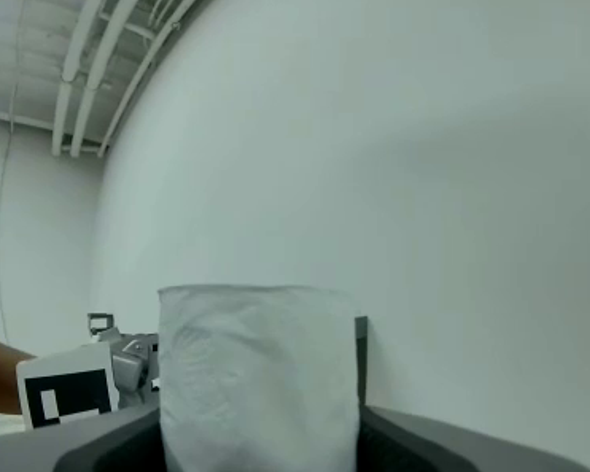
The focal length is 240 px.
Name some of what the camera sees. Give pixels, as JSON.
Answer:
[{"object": "new roll", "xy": [260, 404]}]

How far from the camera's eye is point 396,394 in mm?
195

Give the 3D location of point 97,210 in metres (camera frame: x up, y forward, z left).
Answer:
(0.287, 1.635, 1.613)

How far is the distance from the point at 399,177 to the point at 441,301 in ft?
0.429

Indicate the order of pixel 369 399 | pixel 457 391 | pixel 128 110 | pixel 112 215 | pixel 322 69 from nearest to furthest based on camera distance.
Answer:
pixel 457 391, pixel 369 399, pixel 322 69, pixel 112 215, pixel 128 110

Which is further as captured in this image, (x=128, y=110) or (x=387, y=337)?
(x=128, y=110)

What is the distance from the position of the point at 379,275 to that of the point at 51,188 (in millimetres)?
2523

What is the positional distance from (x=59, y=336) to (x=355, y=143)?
2313mm

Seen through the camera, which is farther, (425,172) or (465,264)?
(425,172)

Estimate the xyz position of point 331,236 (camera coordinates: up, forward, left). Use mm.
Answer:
(0, 289, -43)

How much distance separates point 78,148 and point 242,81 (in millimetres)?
2060

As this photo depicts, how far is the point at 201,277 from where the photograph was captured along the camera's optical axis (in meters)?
0.449

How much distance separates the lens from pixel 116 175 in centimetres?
127.1

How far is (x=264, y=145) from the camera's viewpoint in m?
0.405

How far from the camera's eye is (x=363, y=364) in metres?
0.219

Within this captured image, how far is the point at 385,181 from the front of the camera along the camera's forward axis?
0.261 metres

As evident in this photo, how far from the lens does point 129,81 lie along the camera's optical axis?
152.7 centimetres

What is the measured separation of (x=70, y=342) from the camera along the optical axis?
4.272 ft
